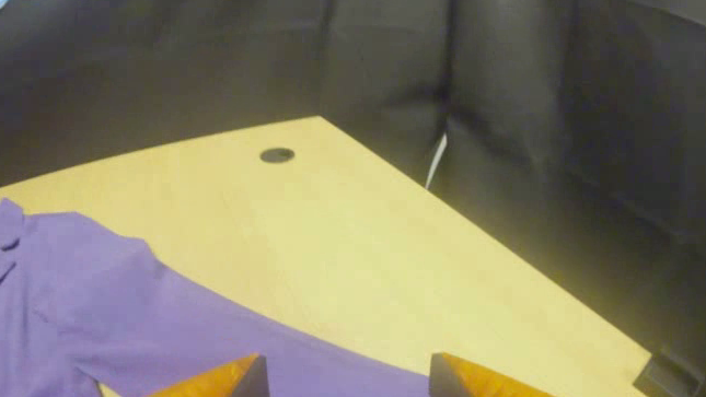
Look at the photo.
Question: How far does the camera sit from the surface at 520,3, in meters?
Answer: 0.468 meters

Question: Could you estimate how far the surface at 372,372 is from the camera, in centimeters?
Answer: 22.3 centimeters

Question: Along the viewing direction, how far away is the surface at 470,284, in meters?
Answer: 0.304 meters

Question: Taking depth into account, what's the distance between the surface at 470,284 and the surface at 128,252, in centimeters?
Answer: 32.7 centimeters

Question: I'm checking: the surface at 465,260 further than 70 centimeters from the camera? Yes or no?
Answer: no

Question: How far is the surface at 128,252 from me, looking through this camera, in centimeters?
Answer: 28.4 centimeters

